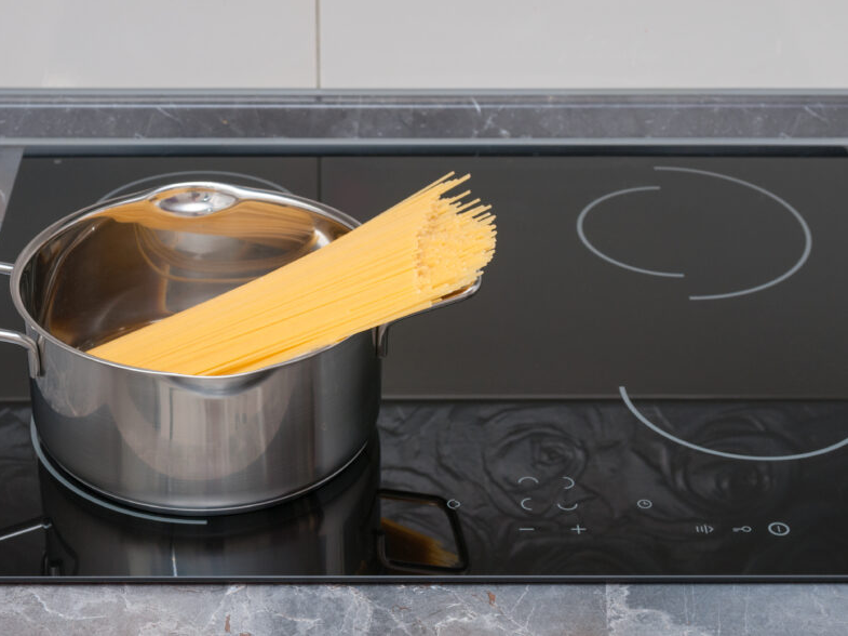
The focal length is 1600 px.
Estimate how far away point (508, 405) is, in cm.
94.9
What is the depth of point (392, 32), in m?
1.183
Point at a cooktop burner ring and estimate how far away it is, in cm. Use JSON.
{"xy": [680, 276], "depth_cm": 108.1}
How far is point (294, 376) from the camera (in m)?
0.810
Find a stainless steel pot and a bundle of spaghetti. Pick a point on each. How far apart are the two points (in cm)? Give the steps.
Stainless steel pot: pixel (170, 408), depth ~ 80.2 cm
Bundle of spaghetti: pixel (325, 290), depth ~ 83.6 cm
Gap across the image ~ 9.7 cm
Depth gap = 83.6 - 80.2 = 3.4 cm
Total distance = sqrt(gap across the image**2 + depth gap**2) = sqrt(9.7**2 + 3.4**2) = 10.3 cm
